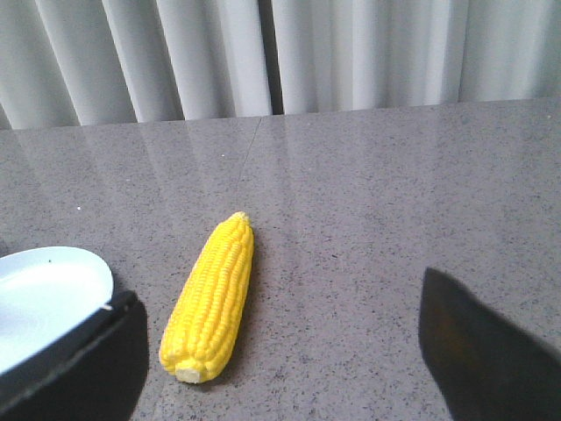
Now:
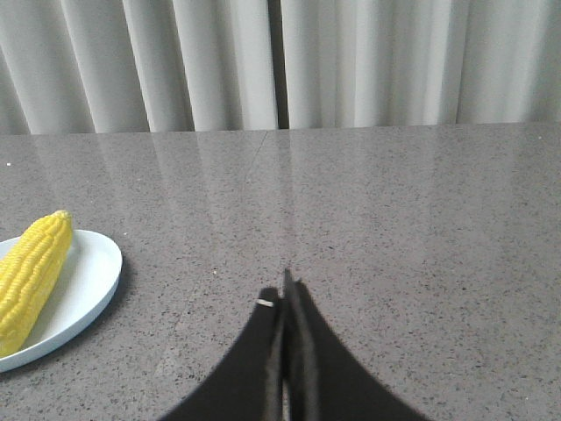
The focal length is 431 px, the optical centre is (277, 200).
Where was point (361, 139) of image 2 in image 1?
[360, 125]
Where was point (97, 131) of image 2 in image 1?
[82, 123]
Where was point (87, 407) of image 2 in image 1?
out of view
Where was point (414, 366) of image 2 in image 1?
[429, 397]
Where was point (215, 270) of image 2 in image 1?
hidden
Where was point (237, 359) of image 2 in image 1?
on the gripper
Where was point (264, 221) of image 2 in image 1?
[262, 226]
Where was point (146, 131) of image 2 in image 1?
[133, 121]
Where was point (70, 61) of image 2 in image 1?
[47, 51]
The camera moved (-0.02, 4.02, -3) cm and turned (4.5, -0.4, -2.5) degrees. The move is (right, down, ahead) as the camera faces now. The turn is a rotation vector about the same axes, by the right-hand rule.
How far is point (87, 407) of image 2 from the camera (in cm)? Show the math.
Match in image 1: out of view, so can't triangulate
Estimated depth ≈ 29.7 cm
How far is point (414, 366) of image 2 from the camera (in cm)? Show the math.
Match in image 1: (429, 397)
Lens distortion: small
Without the rotation = (429, 397) rotated by (-4.5, 0.4, 2.5) degrees = (429, 447)
Shift in y = 447 - 366 = 81 px
Pixels from centre = 447 - 200 = 247 px
Depth = (focal length · move down - pixels from centre · move ahead) / shift = (431 · 4.02 - 247 · (-3)) / 81 = (1732.62 - (-741)) / 81 = 2473.62 / 81 = 30.5 cm
